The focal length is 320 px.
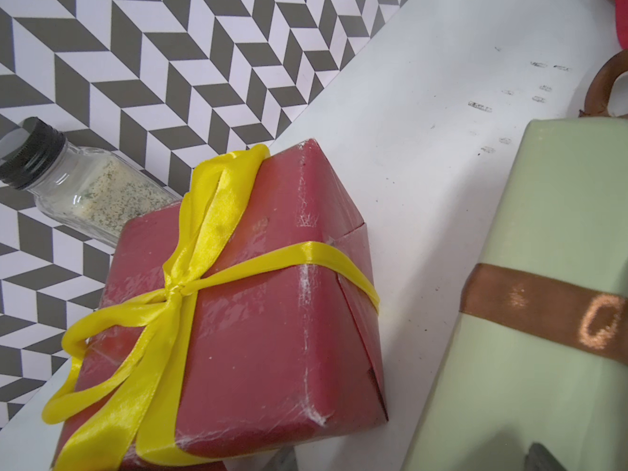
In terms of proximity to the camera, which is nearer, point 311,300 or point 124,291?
point 311,300

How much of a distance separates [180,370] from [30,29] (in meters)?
0.273

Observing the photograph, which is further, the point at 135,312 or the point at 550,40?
the point at 550,40

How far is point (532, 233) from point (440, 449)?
0.078m

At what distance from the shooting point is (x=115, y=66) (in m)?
0.321

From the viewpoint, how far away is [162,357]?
153 millimetres

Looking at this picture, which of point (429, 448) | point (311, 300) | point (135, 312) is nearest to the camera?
point (429, 448)

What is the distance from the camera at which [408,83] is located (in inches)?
11.79

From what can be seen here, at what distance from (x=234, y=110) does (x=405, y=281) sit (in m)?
0.271

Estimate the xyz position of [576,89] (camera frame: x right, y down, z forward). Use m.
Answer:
(0.187, -0.100, 0.200)

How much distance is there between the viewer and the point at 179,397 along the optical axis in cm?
14.0

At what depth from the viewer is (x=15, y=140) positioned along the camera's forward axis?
0.283 metres

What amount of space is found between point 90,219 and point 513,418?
1.022ft

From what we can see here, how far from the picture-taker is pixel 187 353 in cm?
15.0

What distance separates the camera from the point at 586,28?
21.8 centimetres

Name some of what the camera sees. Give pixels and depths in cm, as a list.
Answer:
- sage green box [576, 226]: 9.6 cm
- capped spice jar [81, 191]: 28.4 cm

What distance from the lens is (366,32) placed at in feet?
1.289

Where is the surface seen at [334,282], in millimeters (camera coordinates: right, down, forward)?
(11, 21, 147)
